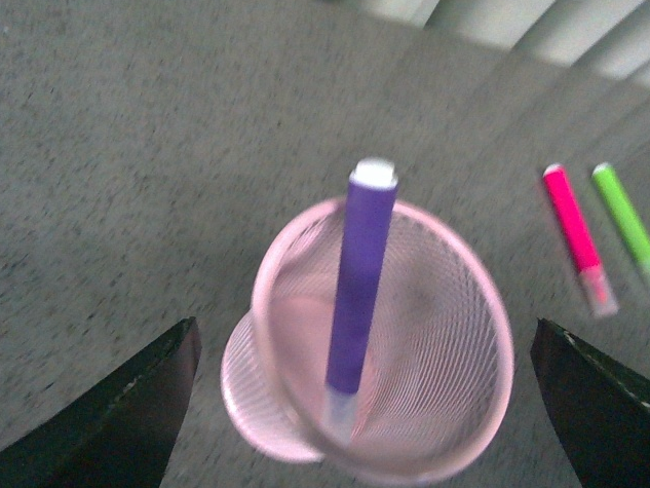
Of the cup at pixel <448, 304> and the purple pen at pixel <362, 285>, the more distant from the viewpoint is the cup.
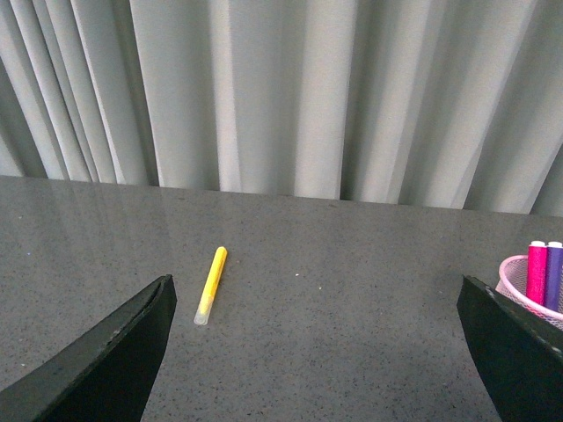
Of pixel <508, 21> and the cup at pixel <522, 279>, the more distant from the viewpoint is pixel <508, 21>.
